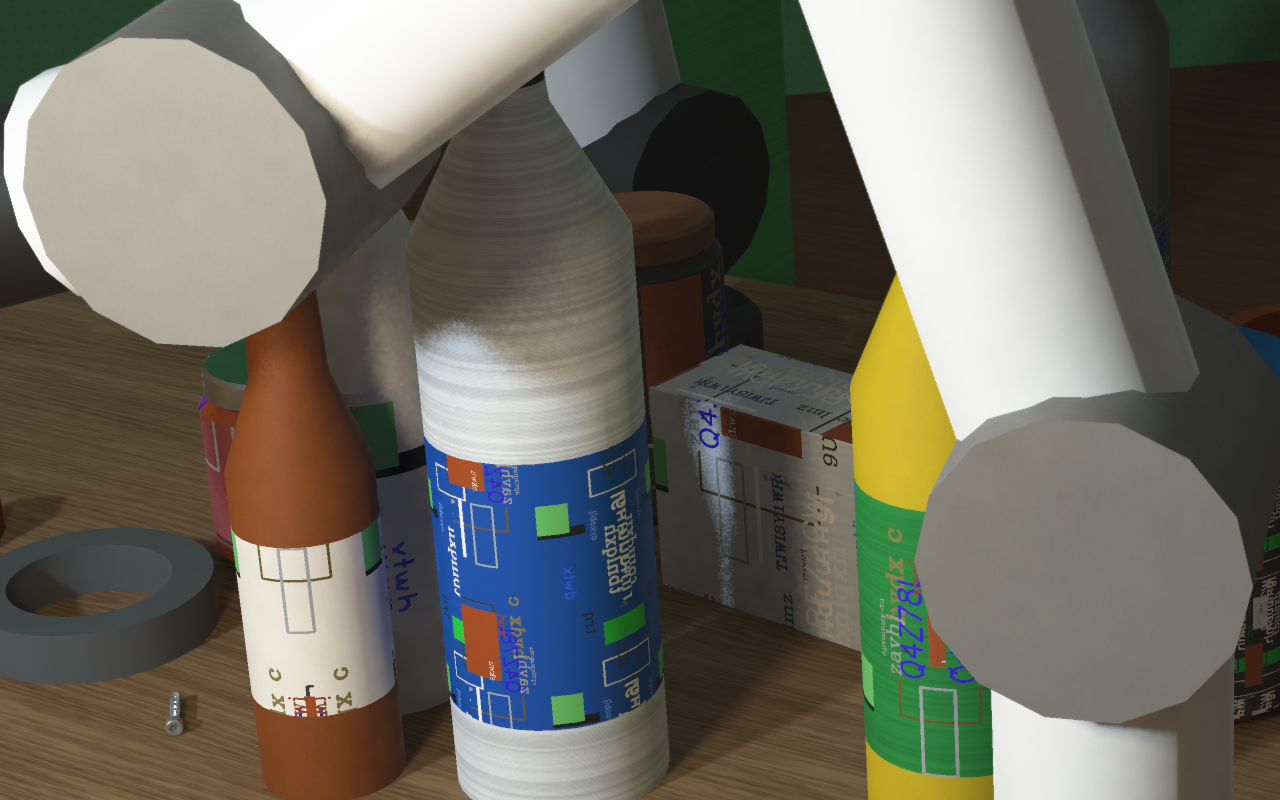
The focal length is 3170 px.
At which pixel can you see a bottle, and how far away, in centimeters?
(538, 463), 121.0 centimeters

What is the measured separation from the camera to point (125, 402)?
1.717m

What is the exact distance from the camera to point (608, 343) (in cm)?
120.7

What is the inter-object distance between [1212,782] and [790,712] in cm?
30.2

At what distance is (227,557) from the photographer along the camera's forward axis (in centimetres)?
150.6

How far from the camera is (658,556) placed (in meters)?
1.491

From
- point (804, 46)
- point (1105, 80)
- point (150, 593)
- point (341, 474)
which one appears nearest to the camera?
point (341, 474)

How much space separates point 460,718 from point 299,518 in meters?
0.108

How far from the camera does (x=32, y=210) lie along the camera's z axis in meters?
1.048

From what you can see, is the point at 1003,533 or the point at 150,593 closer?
the point at 1003,533

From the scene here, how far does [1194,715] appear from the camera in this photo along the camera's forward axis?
3.446 ft

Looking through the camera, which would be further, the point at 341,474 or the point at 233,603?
the point at 233,603

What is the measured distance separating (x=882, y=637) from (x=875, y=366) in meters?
0.107

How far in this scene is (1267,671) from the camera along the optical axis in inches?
50.91

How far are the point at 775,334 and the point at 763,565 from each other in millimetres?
355

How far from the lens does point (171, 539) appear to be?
1.487m

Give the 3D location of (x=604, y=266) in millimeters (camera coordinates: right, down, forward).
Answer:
(-13, -50, 1196)

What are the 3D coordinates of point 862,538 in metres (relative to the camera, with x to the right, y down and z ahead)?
(0.084, 0.052, 1.188)
